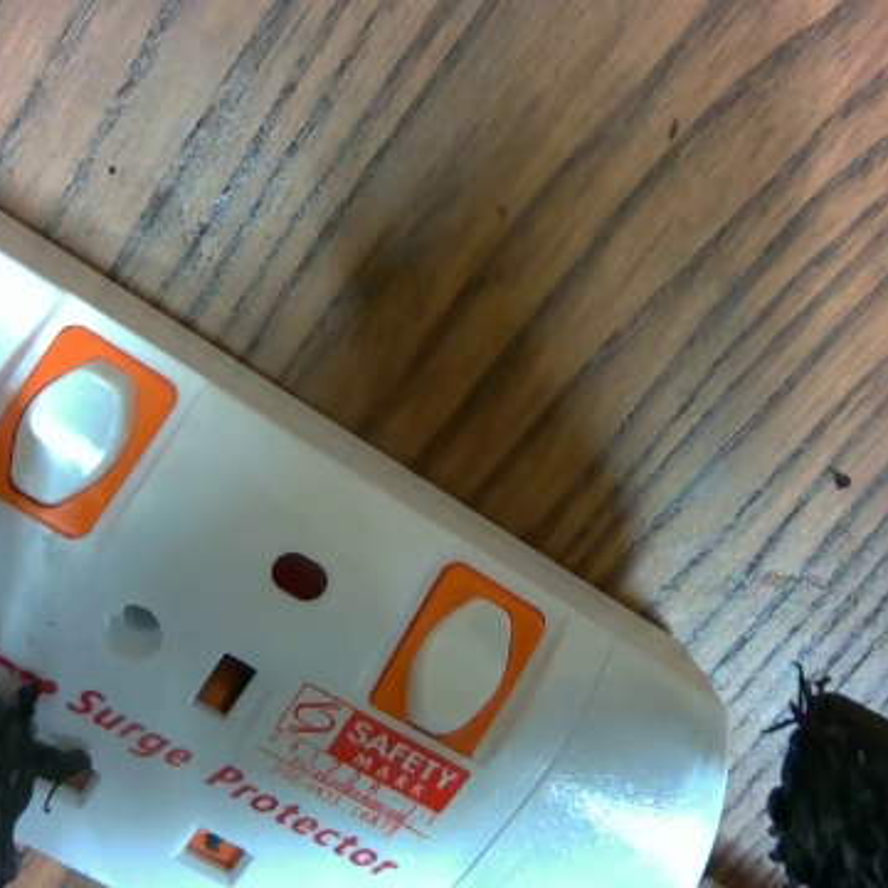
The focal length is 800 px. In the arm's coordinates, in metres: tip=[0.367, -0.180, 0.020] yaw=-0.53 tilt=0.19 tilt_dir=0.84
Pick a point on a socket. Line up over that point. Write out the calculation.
Socket: at (267, 615)
Going straight down, the gripper lands at: (406, 702)
Offset right in the picture ≈ -0.017 m
Offset up in the picture ≈ 0.012 m
Picture right, in the arm's axes = (cos(yaw), sin(yaw)) = (cos(-0.53), sin(-0.53)) = (0.863, -0.506)
Picture up, in the arm's axes = (-sin(yaw), cos(yaw)) = (0.506, 0.863)
Move = offset right × picture right + offset up × picture up = -0.017 × (0.863, -0.506) + 0.012 × (0.506, 0.863) = (-0.009, 0.019) m
Goal = tip + move = (0.367, -0.180) + (-0.009, 0.019) = (0.358, -0.161) m
Length of the move = √((-0.009)² + 0.019²) = 0.021 m
Lined up before moving (within 0.02 m)? 0.021 ≥ 0.02, so no
